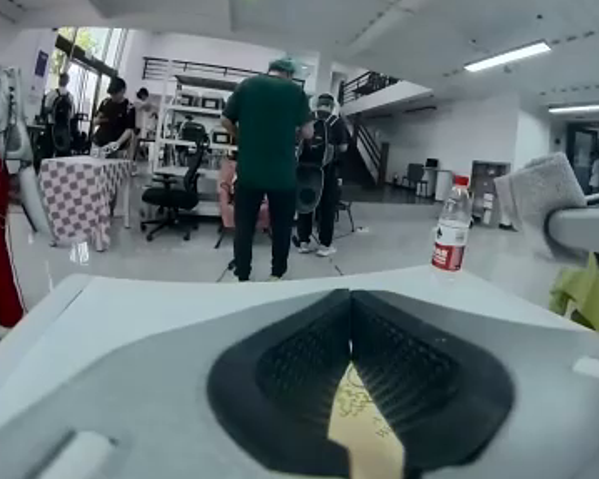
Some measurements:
### Estimate the camera's range to the spot at (282, 187). (in m) Use a full sentence.
The z-distance from the camera to the spot at (282, 187) is 1.65 m.

### Tell me the distance from the camera to the spot at (543, 27). (in m) Use a full sentence.
From the viewpoint of this photo, the spot at (543, 27) is 1.33 m away.

### Estimate depth: the spot at (498, 266). (in m) Use a full sentence.
The range from the camera to the spot at (498, 266) is 2.47 m.

### From the spot at (521, 97), how far is the spot at (324, 252) (m)? Use a full sentence.
Going straight from the spot at (521, 97) to the spot at (324, 252) covers 4.57 m.

